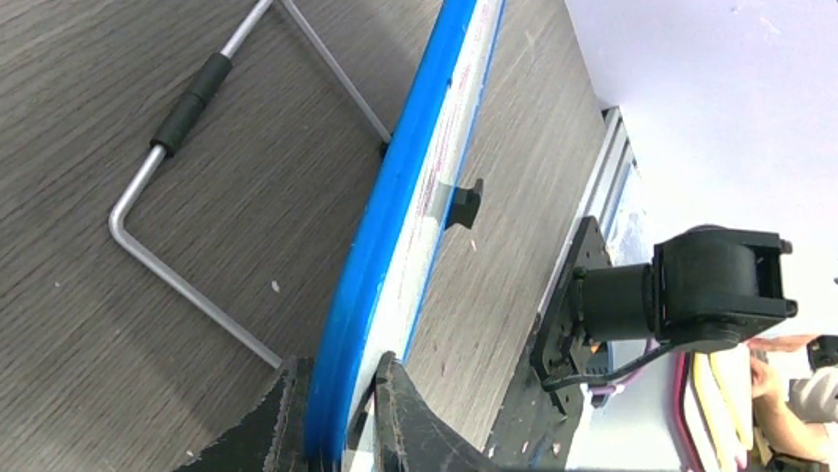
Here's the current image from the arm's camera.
Question: my fingertips and the board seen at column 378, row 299, less than 7.5cm apart? Write 1 for yes and 0 for no.
Answer: 1

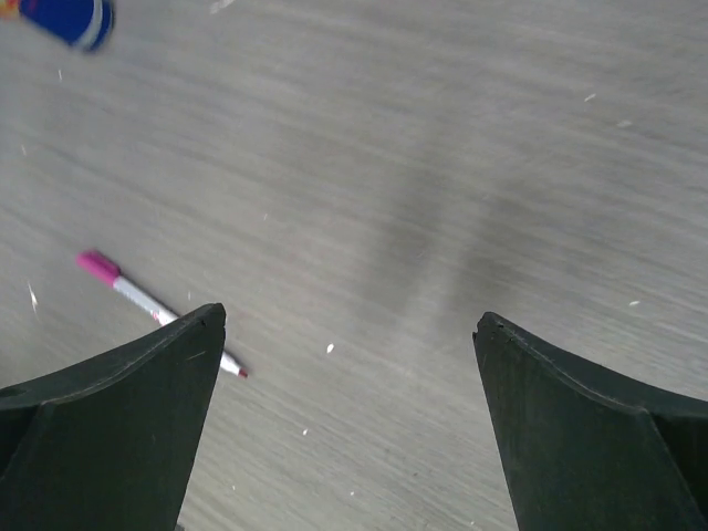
Question: my fingertips and the pink cap seen at column 90, row 260, less than 10cm apart? Write 1 for yes and 0 for no.
Answer: 0

